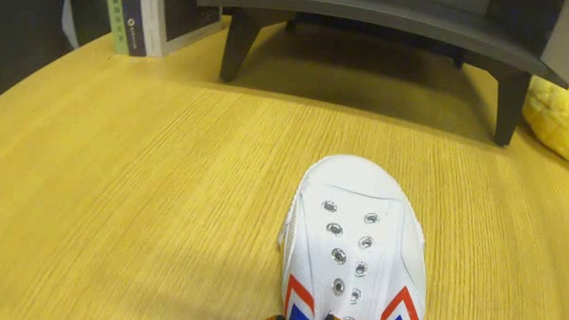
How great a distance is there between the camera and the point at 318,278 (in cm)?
14.0

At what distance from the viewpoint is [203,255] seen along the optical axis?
19.4cm

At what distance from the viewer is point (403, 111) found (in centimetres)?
32.4

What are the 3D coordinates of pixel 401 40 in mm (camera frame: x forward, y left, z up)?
(505, -204, 256)

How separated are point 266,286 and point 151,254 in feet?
0.28

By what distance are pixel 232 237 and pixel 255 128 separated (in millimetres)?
128

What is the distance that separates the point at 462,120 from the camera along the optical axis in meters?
0.32

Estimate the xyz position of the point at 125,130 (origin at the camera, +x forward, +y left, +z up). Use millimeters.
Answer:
(295, 164, 39)

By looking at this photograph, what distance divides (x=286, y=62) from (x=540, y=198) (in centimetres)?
35.4

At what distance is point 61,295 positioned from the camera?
0.537 ft

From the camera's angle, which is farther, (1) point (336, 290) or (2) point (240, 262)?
(2) point (240, 262)

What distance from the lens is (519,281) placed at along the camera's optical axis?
0.558 feet

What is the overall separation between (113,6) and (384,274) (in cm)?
53.3

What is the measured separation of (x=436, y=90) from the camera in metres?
0.37

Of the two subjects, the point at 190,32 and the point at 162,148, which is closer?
the point at 162,148

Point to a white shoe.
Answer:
[352,248]

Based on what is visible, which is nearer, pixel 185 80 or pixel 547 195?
pixel 547 195

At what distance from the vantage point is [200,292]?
0.17 metres

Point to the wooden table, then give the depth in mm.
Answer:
[93,223], 211 mm
